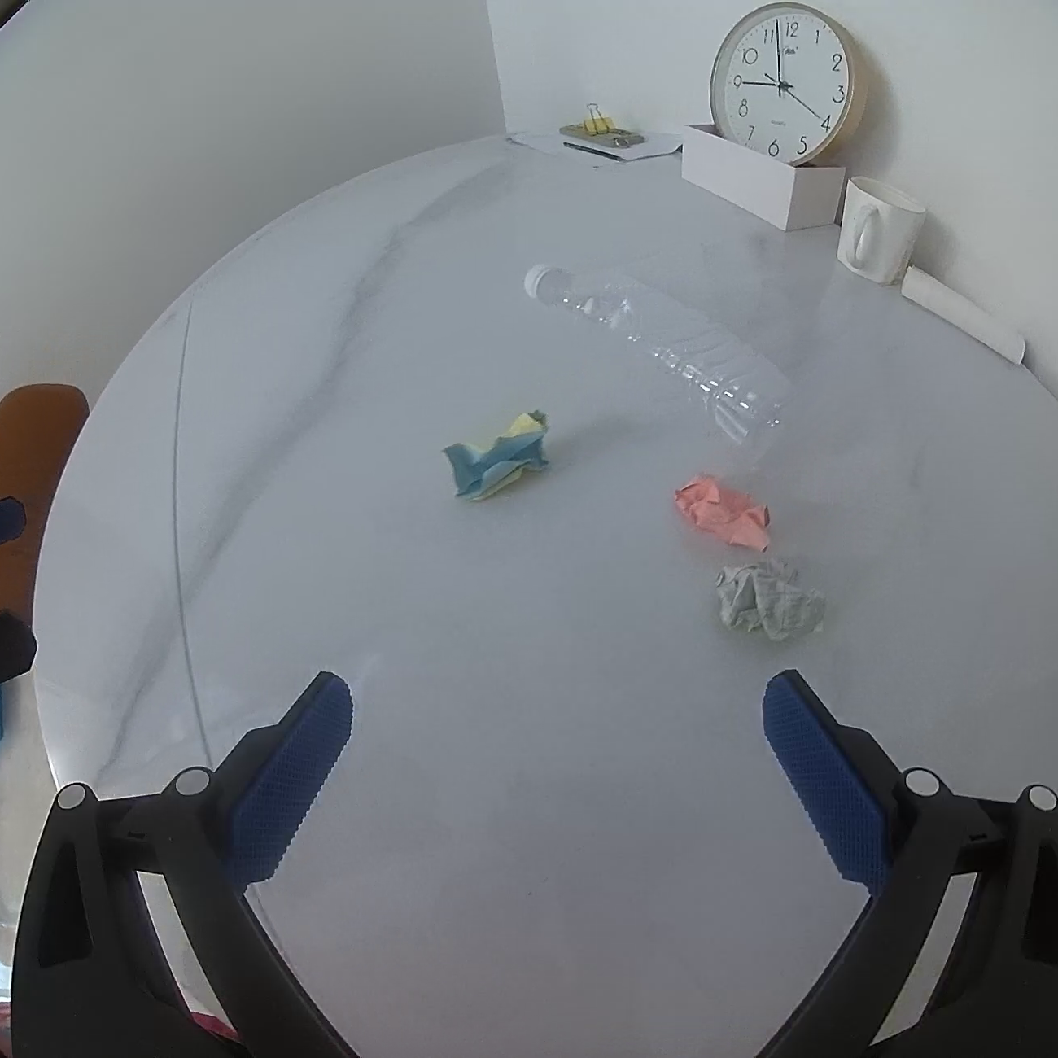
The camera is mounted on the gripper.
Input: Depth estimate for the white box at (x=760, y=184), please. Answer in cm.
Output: approx. 44.2 cm
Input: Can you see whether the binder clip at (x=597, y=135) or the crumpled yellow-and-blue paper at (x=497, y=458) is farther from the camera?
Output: the binder clip
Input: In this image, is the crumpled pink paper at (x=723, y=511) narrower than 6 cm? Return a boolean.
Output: true
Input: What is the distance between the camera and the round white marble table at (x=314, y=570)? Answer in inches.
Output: approx. 11.3 in
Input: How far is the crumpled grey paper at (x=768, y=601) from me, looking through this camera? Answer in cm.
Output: approx. 22.5 cm
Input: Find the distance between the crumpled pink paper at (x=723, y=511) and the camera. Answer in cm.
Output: approx. 25.6 cm
